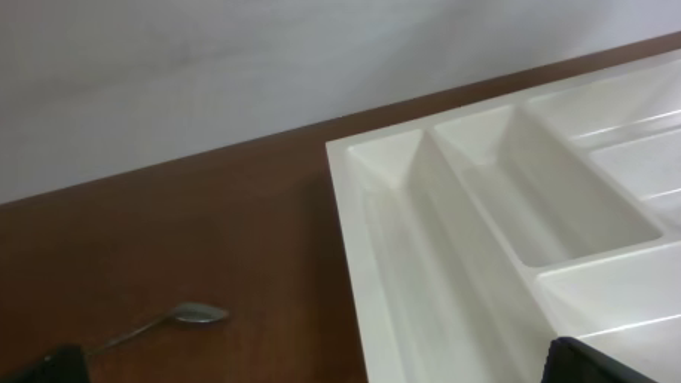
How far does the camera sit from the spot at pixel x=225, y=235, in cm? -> Approximately 44.1 cm.
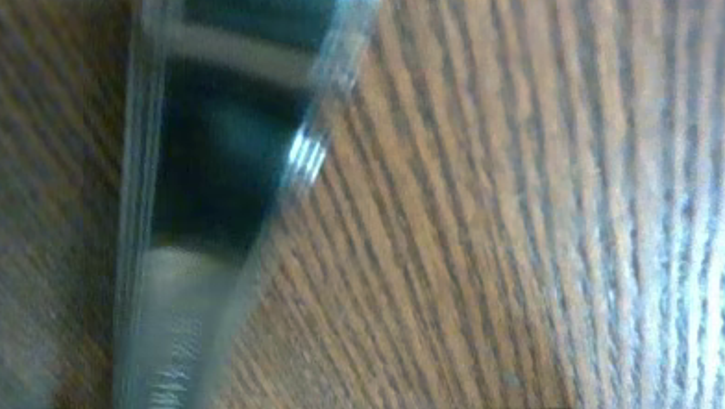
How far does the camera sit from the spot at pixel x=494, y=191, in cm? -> Approximately 7.3 cm.
